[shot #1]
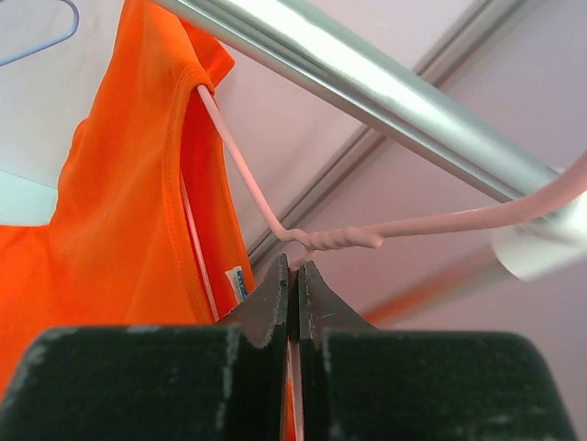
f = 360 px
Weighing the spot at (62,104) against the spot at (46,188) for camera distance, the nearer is the spot at (62,104).
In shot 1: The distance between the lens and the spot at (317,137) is 454 mm.
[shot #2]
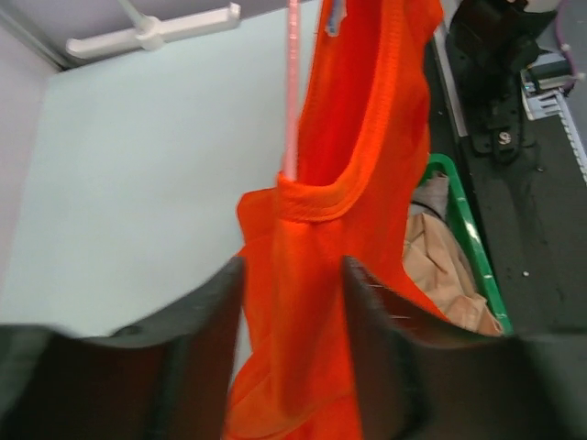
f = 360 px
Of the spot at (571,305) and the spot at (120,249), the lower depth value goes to the spot at (571,305).
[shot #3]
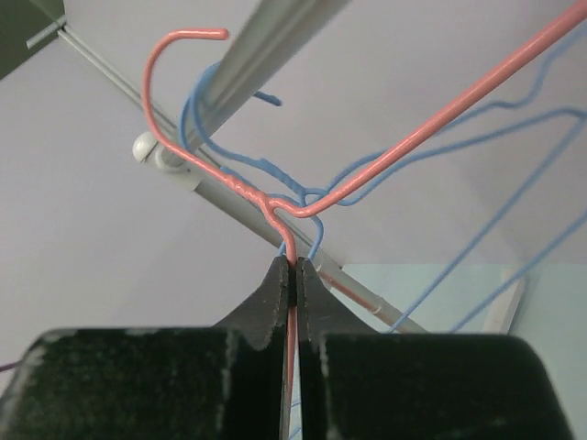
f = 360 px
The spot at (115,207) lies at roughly 853 mm from the camera.
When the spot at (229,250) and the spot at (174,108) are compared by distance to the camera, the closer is the spot at (174,108).
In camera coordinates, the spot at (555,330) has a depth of 527 mm.
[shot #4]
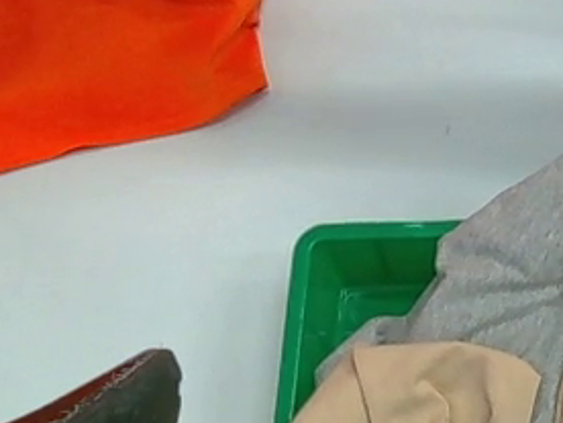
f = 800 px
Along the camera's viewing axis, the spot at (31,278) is 609 mm out.
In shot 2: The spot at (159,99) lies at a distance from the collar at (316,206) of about 595 mm.
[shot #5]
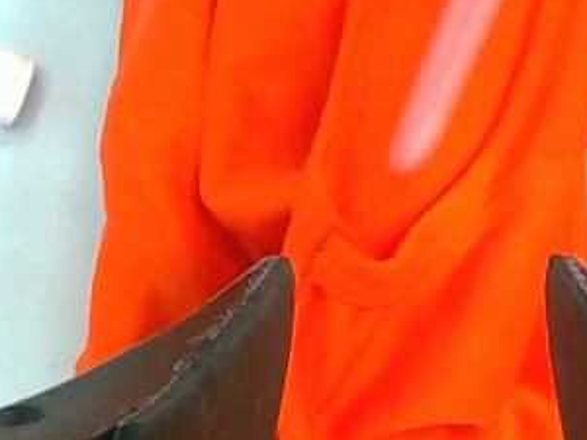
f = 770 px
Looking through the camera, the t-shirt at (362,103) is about 227 mm away.
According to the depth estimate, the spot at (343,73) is 217 mm from the camera.
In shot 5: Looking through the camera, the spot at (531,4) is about 233 mm away.
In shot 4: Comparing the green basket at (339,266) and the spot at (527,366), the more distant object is the green basket at (339,266).
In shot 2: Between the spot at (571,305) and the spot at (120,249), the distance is 592 mm.
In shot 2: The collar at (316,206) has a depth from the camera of 138 mm.
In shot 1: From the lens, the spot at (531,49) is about 303 mm away.
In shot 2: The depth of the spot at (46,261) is 584 mm.
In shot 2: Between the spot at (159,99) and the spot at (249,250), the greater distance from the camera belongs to the spot at (159,99).
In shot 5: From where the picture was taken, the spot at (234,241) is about 264 mm away.
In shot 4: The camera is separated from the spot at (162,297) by 569 mm.
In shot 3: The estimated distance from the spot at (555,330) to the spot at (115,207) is 903 mm.
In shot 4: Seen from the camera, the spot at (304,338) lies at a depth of 455 mm.
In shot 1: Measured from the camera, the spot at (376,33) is 362 mm away.
